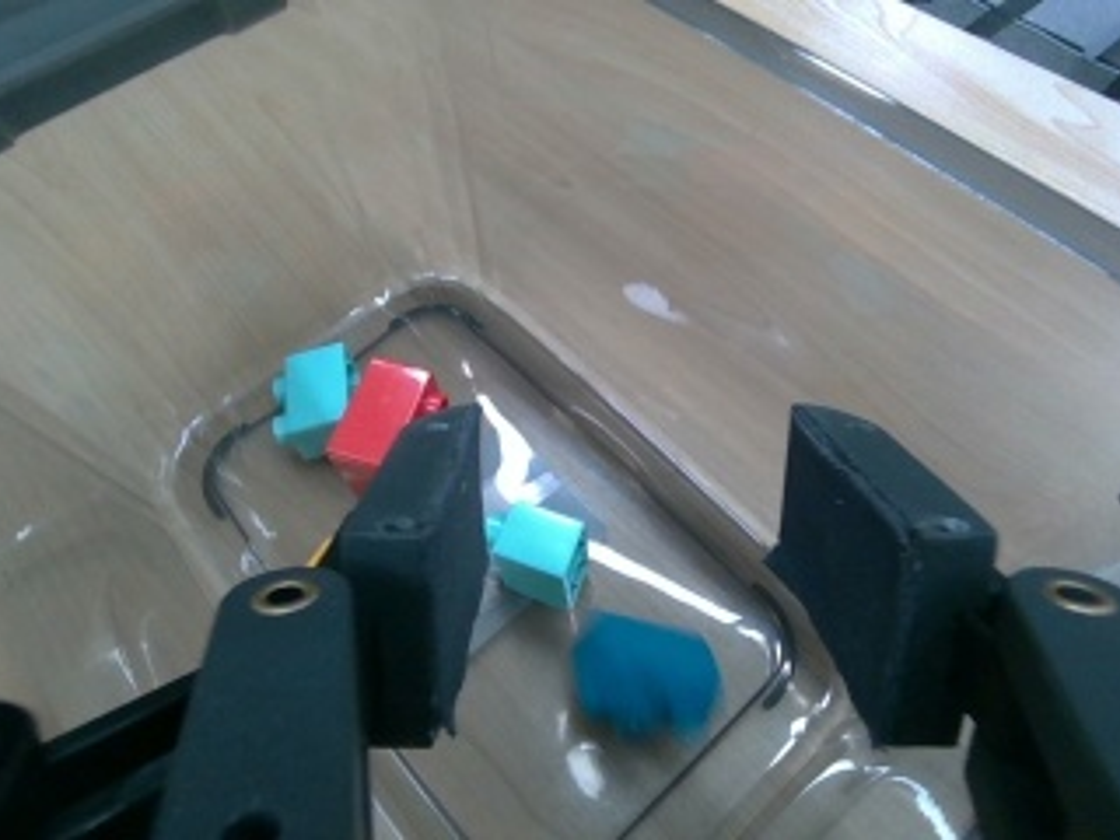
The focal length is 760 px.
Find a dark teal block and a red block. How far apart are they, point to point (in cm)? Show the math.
Dark teal block: pixel (645, 673), depth ≈ 19.7 cm
Red block: pixel (379, 418), depth ≈ 20.7 cm
Gap across the image ≈ 9.7 cm
Depth gap = 20.7 − 19.7 = 1.0 cm
Distance = √(gap across the image² + depth gap²) = √(9.7² + 1.0²) = 9.8 cm
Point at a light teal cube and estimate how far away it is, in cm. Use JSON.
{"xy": [540, 558], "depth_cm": 18.2}
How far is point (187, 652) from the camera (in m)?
0.21
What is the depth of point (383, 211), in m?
0.30
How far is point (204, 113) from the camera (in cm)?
33.2
